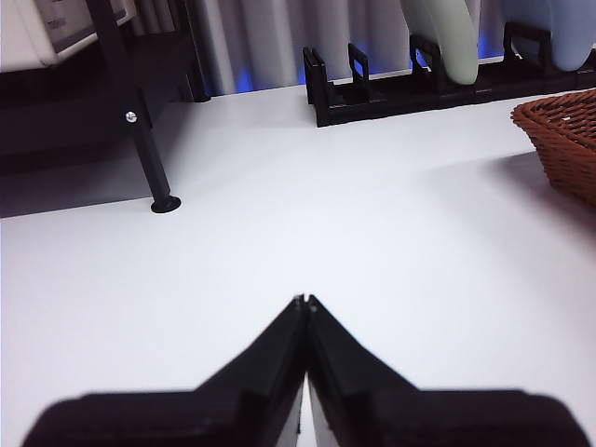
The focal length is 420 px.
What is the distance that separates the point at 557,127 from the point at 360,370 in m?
0.315

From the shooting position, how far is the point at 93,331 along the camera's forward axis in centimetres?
28.3

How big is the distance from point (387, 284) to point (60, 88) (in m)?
0.327

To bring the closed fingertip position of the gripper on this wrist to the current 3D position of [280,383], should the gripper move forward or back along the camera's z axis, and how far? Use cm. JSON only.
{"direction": "back", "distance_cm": 5.0}

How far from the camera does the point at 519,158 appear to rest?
428 mm

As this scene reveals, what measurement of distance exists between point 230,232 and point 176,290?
0.078 meters

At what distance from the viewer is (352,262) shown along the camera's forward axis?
0.317 m

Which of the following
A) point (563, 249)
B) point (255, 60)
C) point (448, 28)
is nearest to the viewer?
point (563, 249)

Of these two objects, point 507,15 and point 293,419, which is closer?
point 293,419

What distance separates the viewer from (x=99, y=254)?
36.1 centimetres

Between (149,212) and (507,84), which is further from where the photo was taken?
(507,84)

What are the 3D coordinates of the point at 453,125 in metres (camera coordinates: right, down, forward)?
(0.182, -0.121, 0.521)

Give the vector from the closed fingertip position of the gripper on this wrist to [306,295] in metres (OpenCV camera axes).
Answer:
(0.001, 0.023, 0.159)

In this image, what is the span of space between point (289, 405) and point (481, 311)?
0.203 m

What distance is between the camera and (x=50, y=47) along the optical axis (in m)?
0.345

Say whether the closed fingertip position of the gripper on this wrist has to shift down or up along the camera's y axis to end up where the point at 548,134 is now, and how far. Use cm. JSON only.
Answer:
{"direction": "up", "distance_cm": 9.5}

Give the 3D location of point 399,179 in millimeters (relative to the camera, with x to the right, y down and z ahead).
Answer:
(94, -45, 421)

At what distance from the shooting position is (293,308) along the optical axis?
117mm

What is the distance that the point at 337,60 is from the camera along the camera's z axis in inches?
29.93

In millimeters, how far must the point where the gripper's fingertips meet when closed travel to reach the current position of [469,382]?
138

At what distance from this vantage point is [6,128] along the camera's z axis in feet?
1.125

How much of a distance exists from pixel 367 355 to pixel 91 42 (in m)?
0.475

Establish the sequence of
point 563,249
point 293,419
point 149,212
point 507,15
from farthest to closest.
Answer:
point 507,15, point 149,212, point 563,249, point 293,419

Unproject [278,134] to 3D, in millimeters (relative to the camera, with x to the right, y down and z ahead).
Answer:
(-35, -119, 562)

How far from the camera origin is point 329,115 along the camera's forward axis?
0.567m

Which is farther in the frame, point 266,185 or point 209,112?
point 209,112

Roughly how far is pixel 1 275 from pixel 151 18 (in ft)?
1.640
